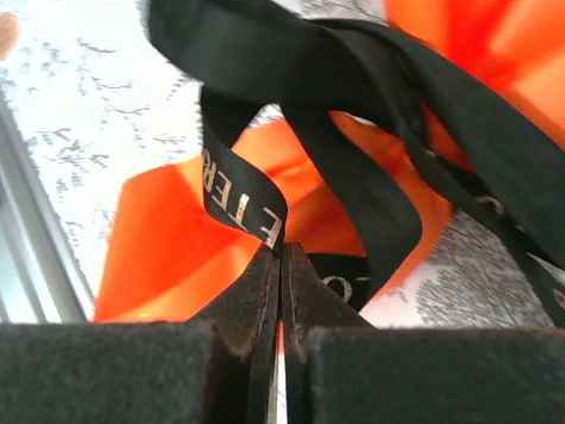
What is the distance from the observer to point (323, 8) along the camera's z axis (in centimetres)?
25.4

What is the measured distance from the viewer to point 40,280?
0.316 meters

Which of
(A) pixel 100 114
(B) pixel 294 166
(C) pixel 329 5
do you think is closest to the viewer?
(B) pixel 294 166

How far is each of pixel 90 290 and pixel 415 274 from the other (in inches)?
7.83

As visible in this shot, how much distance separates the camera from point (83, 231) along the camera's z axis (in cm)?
30.5

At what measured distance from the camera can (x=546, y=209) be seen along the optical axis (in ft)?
0.458

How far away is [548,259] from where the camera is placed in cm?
14.8

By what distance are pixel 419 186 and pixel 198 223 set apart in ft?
0.299

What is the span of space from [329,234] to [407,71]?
0.062 meters

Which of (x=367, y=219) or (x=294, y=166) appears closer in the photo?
(x=367, y=219)

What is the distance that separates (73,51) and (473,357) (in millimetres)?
361

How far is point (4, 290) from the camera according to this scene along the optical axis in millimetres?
328

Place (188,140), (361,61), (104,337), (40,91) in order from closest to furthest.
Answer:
(104,337), (361,61), (188,140), (40,91)

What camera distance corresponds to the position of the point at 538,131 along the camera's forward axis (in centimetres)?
13.5

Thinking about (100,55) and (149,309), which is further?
(100,55)

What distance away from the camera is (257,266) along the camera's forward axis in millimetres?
116

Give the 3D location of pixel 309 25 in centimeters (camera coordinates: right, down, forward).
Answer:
(0.8, -5.6, 13.9)

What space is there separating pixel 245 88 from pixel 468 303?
0.139 metres

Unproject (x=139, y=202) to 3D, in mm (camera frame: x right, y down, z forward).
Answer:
(-59, -4, 193)

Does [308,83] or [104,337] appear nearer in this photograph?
[104,337]

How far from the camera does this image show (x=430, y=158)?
0.154 metres

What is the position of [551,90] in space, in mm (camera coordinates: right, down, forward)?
(83, -38, 142)

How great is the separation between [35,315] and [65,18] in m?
0.212
